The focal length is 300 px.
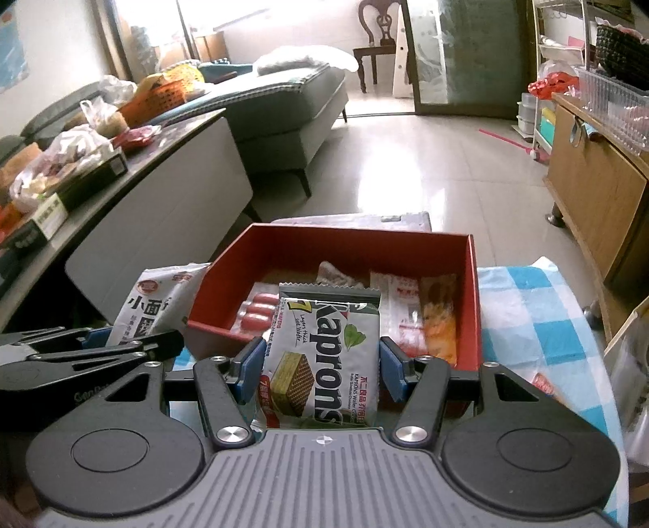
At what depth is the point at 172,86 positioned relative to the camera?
923 millimetres

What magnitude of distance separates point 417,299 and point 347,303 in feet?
0.693

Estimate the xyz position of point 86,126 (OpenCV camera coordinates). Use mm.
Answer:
(-683, -426, 586)

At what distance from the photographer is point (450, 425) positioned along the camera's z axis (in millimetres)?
215

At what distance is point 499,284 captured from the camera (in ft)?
1.059

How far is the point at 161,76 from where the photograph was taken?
905mm

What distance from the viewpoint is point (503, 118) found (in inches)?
54.32

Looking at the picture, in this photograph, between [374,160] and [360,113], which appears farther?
[360,113]

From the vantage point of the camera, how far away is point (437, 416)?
6.1cm

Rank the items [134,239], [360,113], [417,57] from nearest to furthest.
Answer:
[134,239], [417,57], [360,113]

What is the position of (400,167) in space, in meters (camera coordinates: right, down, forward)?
(0.295, -0.414, 1.094)

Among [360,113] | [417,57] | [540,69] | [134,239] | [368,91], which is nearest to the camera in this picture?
[134,239]

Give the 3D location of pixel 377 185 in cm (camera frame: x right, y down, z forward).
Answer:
(18.6, -31.7, 103.1)

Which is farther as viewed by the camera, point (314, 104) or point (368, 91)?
point (368, 91)

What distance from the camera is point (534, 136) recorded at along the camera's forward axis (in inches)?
36.58

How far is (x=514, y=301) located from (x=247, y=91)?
879 mm

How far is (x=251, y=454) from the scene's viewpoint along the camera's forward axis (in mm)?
50

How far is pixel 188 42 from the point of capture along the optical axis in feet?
4.656

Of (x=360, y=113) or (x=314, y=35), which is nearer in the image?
(x=360, y=113)

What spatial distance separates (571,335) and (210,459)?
1.146 feet

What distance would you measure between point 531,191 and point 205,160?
103.0cm

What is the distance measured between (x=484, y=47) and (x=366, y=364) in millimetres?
1891

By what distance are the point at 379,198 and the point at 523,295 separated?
726mm
